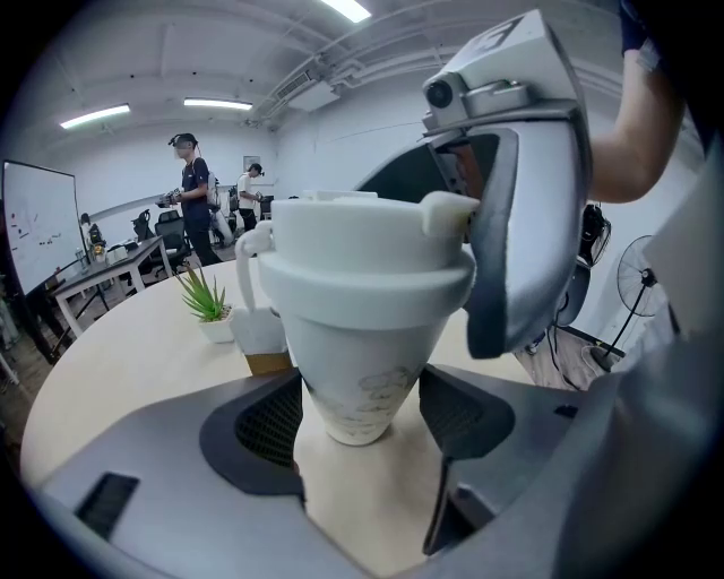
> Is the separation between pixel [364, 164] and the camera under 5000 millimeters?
yep
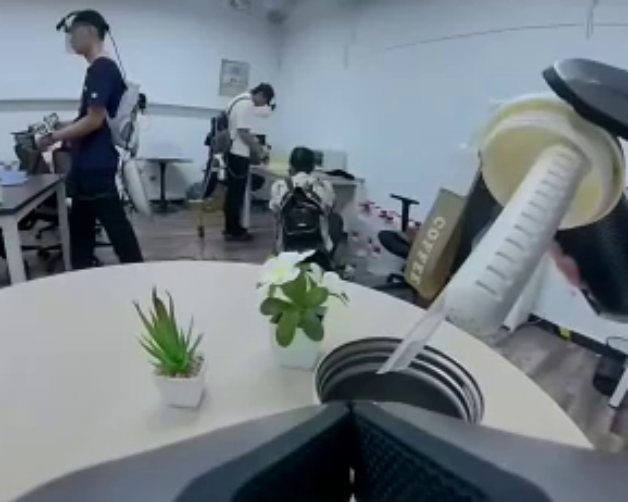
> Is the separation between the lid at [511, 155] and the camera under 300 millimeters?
yep
